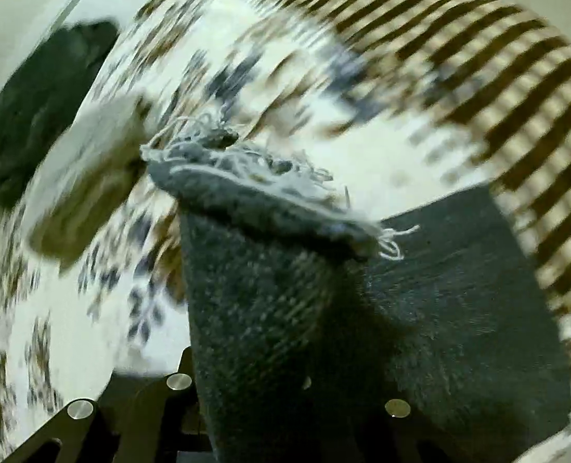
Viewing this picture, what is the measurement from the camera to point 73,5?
122.6 centimetres

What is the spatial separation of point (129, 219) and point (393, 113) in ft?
1.240

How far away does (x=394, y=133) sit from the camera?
0.842ft

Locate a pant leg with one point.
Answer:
(271,216)

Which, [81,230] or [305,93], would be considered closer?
[305,93]

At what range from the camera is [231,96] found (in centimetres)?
40.2

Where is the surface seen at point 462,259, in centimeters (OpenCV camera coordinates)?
(12.1, 1.9, 19.6)

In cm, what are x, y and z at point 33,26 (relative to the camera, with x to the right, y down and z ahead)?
(-144.5, -126.1, 117.9)

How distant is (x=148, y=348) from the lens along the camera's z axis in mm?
333

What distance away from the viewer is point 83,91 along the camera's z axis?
3.879 ft

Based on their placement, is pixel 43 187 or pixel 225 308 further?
pixel 43 187

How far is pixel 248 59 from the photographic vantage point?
1.366 feet

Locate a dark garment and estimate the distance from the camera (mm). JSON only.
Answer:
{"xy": [42, 107], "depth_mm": 1129}

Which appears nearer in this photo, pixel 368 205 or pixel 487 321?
pixel 487 321

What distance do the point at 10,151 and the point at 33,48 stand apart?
2.615 ft

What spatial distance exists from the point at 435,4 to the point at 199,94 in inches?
14.30

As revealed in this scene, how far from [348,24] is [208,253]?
39.2cm

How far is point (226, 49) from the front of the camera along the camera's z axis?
47.0 cm

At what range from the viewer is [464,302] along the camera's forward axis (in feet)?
0.596
